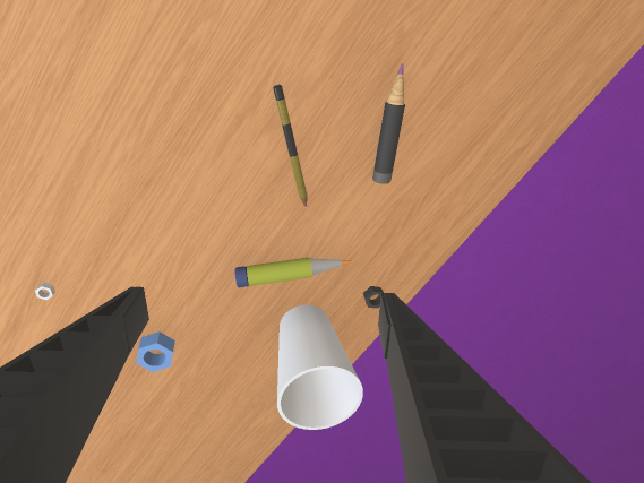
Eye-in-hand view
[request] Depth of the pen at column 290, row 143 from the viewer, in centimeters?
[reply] 36.2 cm
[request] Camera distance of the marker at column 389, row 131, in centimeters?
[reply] 36.3 cm
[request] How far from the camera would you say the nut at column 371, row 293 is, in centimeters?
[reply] 44.5 cm
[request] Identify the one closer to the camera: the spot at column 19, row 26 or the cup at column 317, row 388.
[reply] The spot at column 19, row 26
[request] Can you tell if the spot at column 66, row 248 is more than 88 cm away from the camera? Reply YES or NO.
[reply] NO
